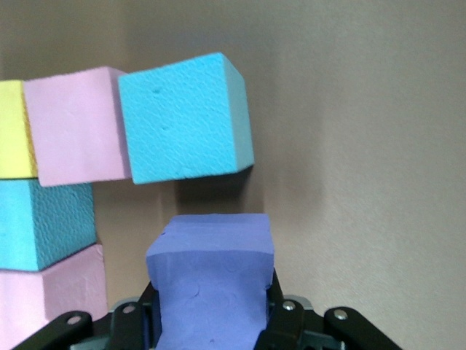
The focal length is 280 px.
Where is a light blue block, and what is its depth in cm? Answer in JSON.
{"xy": [186, 114], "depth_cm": 14.2}
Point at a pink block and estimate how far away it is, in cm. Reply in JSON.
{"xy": [73, 109], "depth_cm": 15.8}
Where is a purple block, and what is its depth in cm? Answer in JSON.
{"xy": [209, 262], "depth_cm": 12.4}
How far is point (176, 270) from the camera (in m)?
0.125
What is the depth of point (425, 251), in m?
0.181
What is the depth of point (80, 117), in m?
0.158
